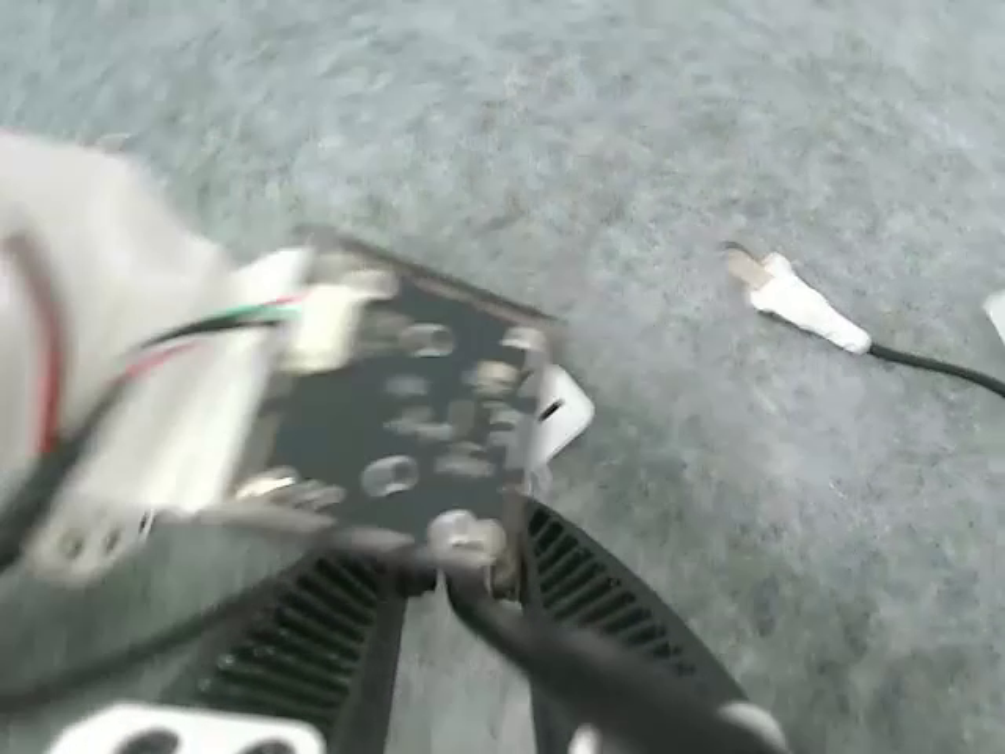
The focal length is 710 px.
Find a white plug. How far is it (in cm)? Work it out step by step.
Pixel: (776, 291)
Endpoints: (728, 244), (843, 350)
Span in pixels = √((843 − 728)² + (350 − 244)²) = 156 px
True span ≈ 4.8 cm
Distance = focal length × true span ÷ span in pixels = 710 × 4.8 ÷ 156 = 21.8 cm
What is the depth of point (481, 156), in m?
0.24
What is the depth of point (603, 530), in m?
0.21
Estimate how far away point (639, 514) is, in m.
0.21
